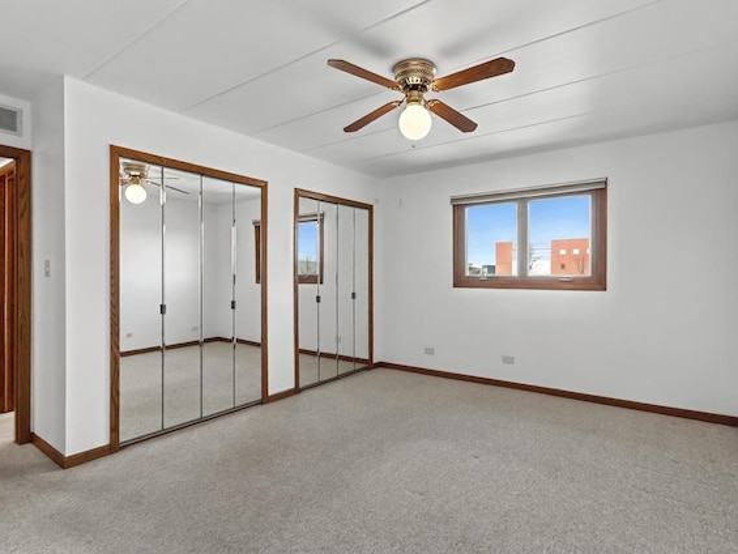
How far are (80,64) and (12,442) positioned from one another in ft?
9.17

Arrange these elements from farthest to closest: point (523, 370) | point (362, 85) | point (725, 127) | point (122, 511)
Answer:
point (523, 370), point (725, 127), point (362, 85), point (122, 511)

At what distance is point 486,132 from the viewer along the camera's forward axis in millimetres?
3851

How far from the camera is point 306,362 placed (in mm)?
4773

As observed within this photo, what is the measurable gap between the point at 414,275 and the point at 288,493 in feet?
11.3

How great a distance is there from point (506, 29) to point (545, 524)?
8.53 ft

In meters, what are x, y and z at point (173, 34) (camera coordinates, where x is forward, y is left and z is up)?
(2.35, 1.06, 1.32)

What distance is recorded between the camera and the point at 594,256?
422 cm

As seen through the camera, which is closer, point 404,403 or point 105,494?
point 105,494

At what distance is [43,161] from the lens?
3127 millimetres

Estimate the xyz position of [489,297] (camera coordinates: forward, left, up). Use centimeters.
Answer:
(489, -140, -24)

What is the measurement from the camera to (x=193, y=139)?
3651 millimetres

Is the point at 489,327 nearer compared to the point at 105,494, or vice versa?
the point at 105,494

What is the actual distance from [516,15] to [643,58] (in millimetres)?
985

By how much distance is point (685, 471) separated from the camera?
2.71m

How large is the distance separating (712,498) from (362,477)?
6.73 ft

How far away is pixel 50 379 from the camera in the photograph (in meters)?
3.09

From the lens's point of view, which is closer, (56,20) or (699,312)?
(56,20)

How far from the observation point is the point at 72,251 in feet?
9.58

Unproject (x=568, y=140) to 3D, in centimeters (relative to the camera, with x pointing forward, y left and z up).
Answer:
(407, -195, 133)

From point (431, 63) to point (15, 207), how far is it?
348cm

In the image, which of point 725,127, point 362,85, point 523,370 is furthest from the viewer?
point 523,370

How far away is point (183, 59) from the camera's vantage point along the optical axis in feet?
8.62
